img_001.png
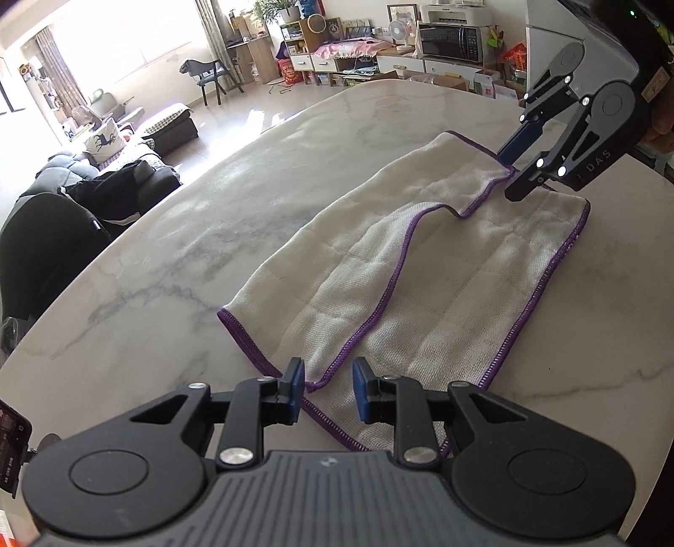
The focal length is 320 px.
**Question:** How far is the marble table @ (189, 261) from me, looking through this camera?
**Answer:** 28.2 centimeters.

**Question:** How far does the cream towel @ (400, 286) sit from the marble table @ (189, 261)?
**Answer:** 20.0 centimeters.

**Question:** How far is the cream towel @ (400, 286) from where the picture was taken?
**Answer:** 20.2 centimeters.

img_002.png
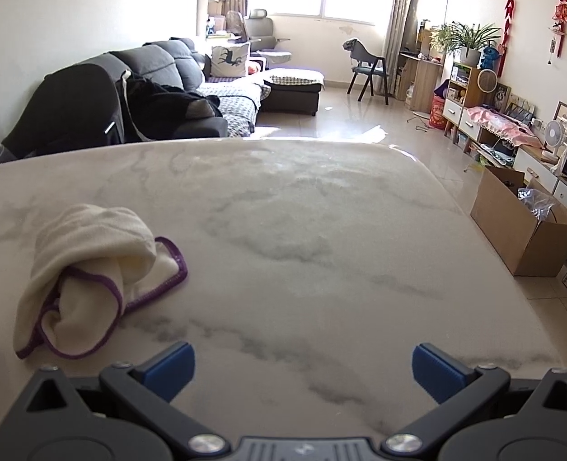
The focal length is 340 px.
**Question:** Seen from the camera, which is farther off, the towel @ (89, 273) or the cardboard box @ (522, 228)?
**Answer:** The cardboard box.

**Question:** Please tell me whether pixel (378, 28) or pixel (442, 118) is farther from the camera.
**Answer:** Pixel (378, 28).

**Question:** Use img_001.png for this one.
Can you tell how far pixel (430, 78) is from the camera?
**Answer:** 157.0 centimeters.

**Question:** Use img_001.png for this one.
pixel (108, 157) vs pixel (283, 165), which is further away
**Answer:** Pixel (108, 157).

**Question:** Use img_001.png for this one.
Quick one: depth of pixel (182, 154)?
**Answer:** 253.6 centimeters.

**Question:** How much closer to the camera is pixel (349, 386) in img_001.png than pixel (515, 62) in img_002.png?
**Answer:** 195.4 centimeters.

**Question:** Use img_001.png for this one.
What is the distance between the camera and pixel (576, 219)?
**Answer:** 19.7 centimeters.

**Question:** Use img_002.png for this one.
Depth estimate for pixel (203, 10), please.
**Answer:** 320.2 centimeters.

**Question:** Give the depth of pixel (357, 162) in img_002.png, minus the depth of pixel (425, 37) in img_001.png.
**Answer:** -115.6 centimeters.

